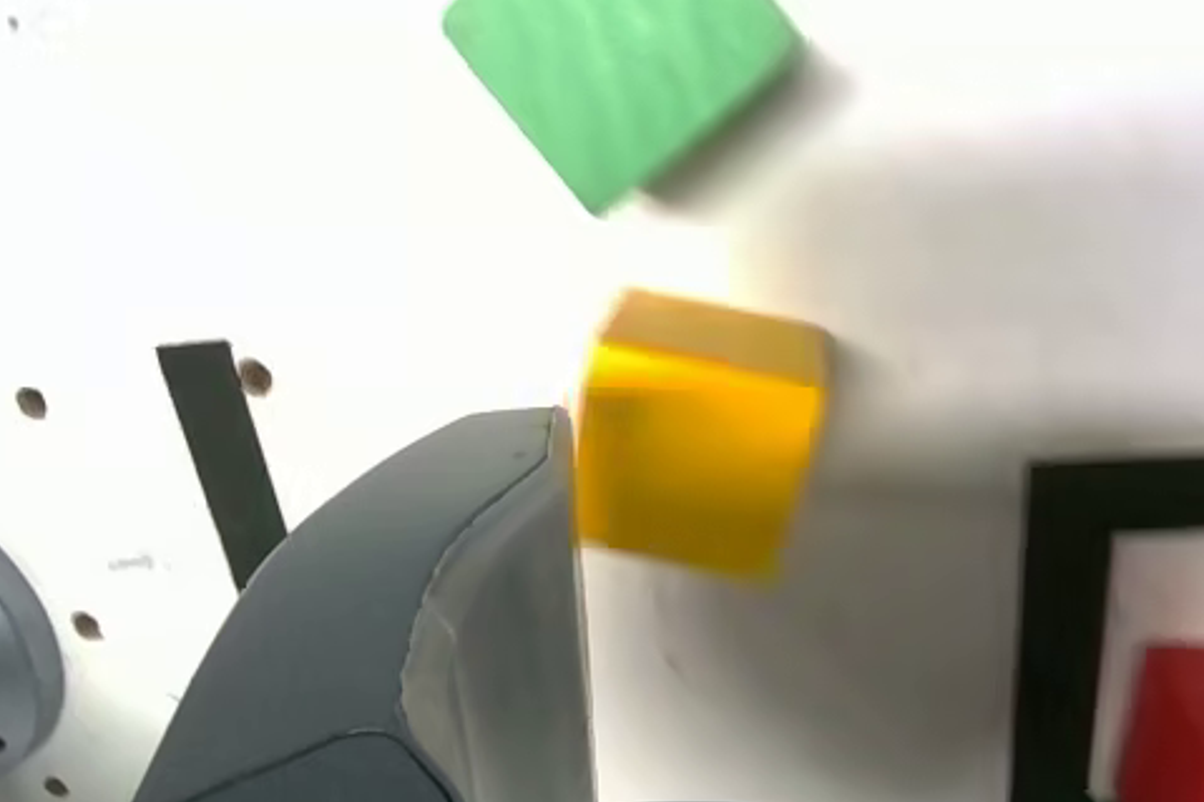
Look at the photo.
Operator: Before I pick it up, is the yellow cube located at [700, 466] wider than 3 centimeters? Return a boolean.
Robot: True
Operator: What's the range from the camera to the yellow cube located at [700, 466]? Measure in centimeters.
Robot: 17.1
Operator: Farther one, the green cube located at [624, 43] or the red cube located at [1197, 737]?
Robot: red cube
